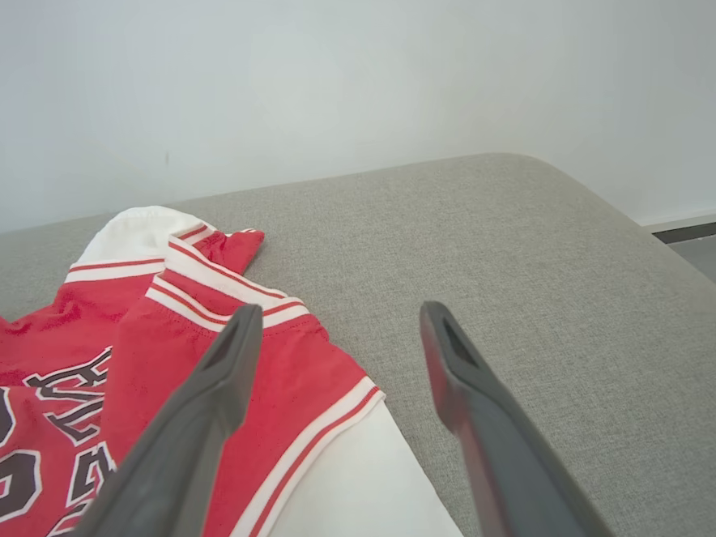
(1) What is the depth value of pixel x=174, y=417?
Solution: Approximately 7.1 centimeters
(2) How far back from the lens is pixel x=444, y=163?
Solution: Approximately 50.0 centimeters
(3) Calculate the distance from pixel x=205, y=327 to pixel x=444, y=163.
Solution: Approximately 36.4 centimeters
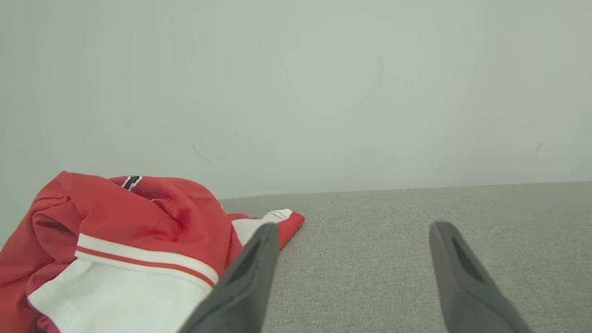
(4) What is the depth value of pixel x=456, y=311?
Solution: Approximately 7.5 centimeters
(5) How far back from the lens is pixel x=184, y=248?
Solution: Approximately 27.1 centimeters
(6) Calculate the distance from pixel x=562, y=145 to pixel x=192, y=12.
Solution: Approximately 62.2 centimeters
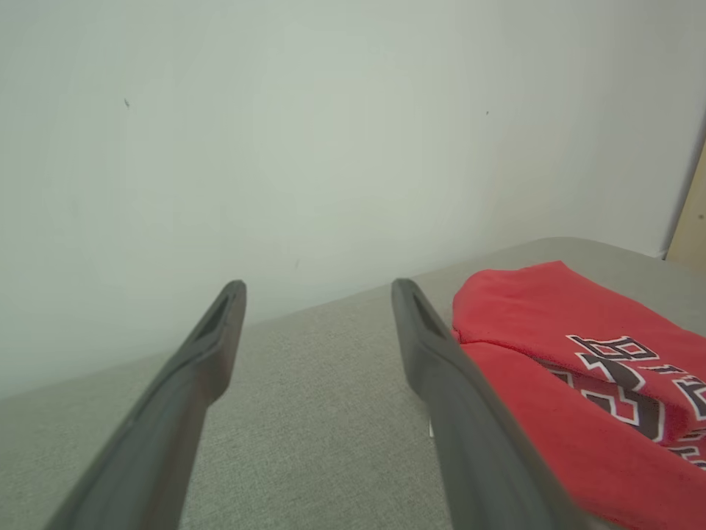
(7) What is the depth value of the garment at x=579, y=323?
Solution: Approximately 29.9 centimeters
(8) How far back from the lens is pixel x=110, y=418?
Solution: Approximately 25.3 centimeters
(9) Calculate the distance from the garment at x=579, y=323 to pixel x=429, y=120.
Solution: Approximately 42.3 centimeters
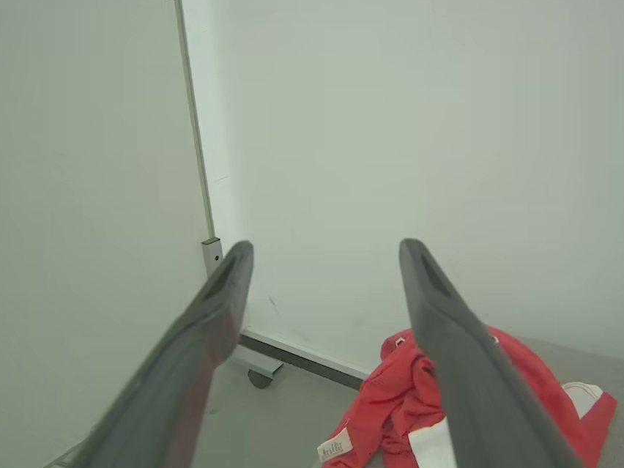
(10) What is the depth value of the red-and-white jersey at x=382, y=402?
Solution: Approximately 30.9 centimeters
(11) How far back from the lens is pixel x=412, y=269?
Solution: Approximately 9.3 centimeters
(12) Calculate the distance from pixel x=622, y=119 to the red-and-white jersey at x=382, y=402.
Solution: Approximately 50.5 centimeters
